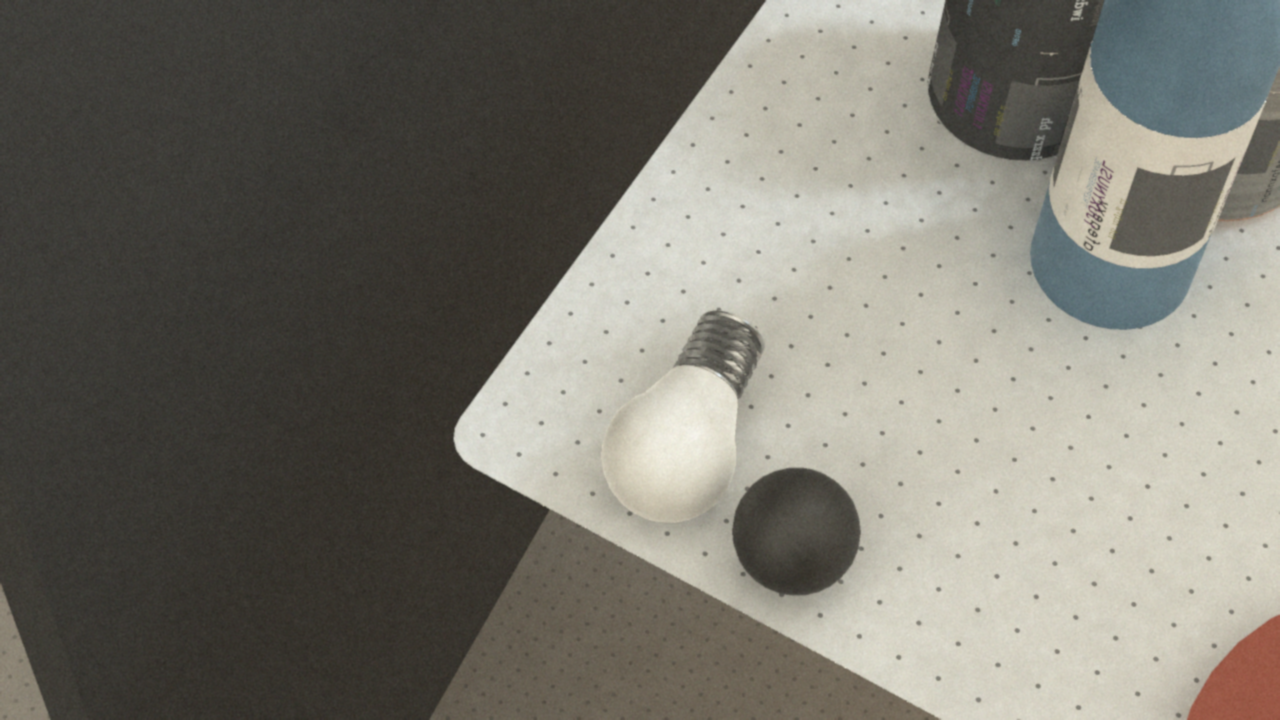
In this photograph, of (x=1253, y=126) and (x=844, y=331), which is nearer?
(x=1253, y=126)

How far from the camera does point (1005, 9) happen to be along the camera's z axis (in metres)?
0.897

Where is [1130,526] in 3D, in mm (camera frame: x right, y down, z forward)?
(169, 58, 887)

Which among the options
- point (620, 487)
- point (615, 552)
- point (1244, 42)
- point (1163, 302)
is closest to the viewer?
point (1244, 42)

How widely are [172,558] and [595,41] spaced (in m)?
0.384

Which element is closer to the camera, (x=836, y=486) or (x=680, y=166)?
(x=836, y=486)

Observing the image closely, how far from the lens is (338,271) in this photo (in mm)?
1023

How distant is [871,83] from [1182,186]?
6.55 inches

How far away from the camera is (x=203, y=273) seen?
0.890 m

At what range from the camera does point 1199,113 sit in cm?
82.2

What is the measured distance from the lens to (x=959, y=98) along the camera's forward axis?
0.950 metres

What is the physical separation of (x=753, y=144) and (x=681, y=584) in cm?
62.1

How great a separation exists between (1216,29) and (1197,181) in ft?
0.233

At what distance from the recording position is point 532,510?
1.528 meters

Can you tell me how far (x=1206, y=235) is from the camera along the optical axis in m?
0.896

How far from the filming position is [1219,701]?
2.749ft

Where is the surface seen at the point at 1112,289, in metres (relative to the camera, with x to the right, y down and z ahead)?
(0.167, -0.025, 0.909)
